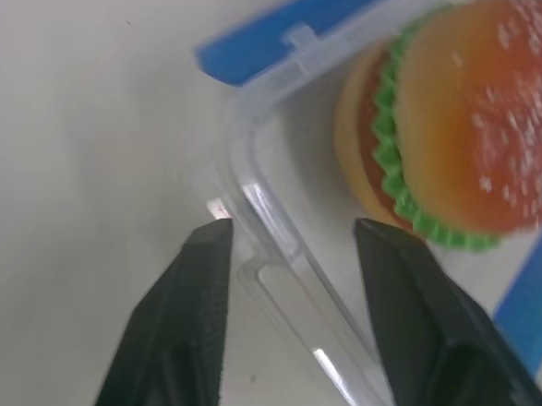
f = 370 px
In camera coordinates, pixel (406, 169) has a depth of 139mm.
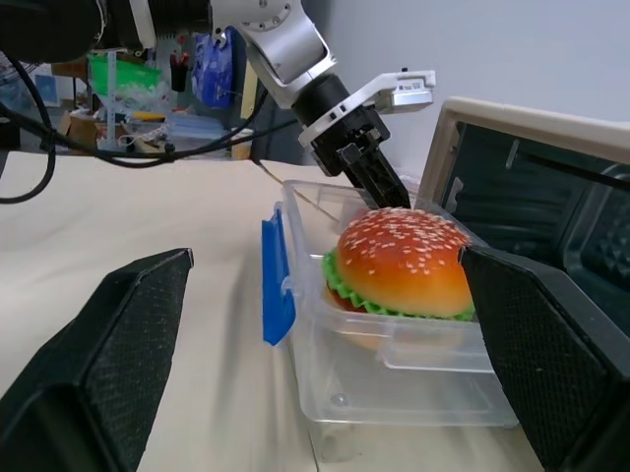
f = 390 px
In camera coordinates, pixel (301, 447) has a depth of 209mm.
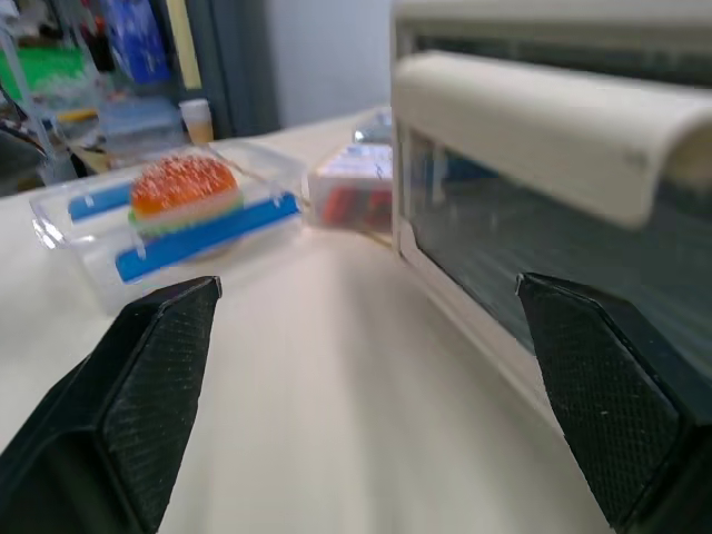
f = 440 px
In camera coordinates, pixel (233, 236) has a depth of 343mm.
